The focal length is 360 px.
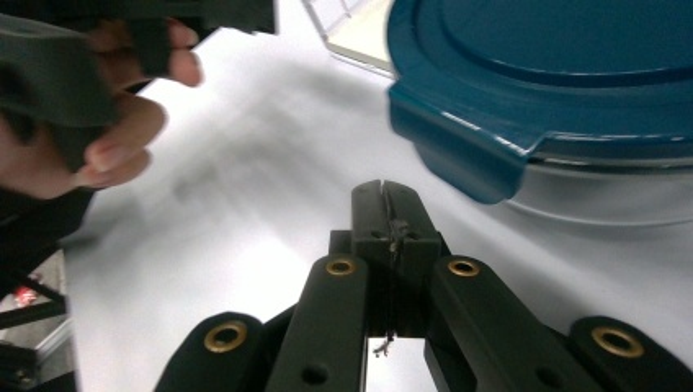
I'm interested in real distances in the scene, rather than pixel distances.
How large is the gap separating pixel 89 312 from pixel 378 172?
0.697 feet

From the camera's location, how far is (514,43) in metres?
0.113

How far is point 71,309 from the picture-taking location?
0.244 m

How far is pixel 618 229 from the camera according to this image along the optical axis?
14.0 cm

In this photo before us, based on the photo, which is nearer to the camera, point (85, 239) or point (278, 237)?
point (278, 237)

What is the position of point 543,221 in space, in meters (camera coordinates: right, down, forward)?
(0.086, 0.011, 0.154)

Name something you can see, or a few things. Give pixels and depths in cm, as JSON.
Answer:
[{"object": "blue-lidded container", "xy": [554, 90], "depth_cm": 10.2}]

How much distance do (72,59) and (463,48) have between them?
116 millimetres

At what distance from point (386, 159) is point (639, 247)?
0.122m

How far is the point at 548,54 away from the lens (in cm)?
10.5

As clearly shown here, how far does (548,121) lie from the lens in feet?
0.315

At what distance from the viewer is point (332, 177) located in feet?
0.711

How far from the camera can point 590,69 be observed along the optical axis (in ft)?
0.317

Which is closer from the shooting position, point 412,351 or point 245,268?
point 412,351

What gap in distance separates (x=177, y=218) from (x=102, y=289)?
69mm

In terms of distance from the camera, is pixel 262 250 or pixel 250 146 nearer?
pixel 262 250

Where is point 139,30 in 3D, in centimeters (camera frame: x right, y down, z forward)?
(-10.1, -8.1, 17.2)

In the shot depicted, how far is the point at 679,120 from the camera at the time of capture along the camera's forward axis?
0.082m
